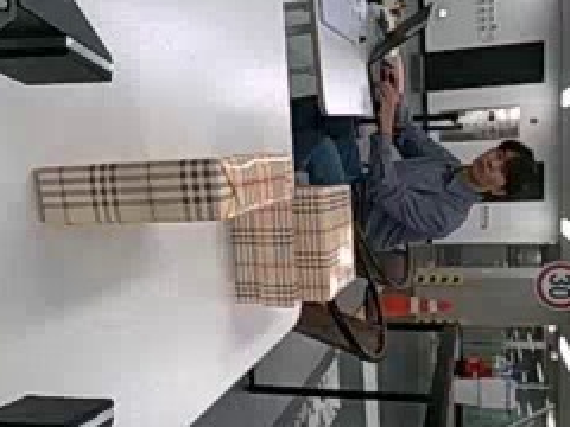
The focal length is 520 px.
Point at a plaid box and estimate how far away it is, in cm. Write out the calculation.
Pixel: (198, 188)
Edges: (162, 162), (166, 221)
Size in the image = sqrt((166 - 162)^2 + (221 - 162)^2) = 59 px
Real size: about 2.9 cm
Depth = focal length * real size / size in the image = 520 * 2.9 / 59 = 25.6 cm
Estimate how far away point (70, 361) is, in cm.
29.3
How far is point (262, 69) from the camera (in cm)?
56.7
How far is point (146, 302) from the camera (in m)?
0.358
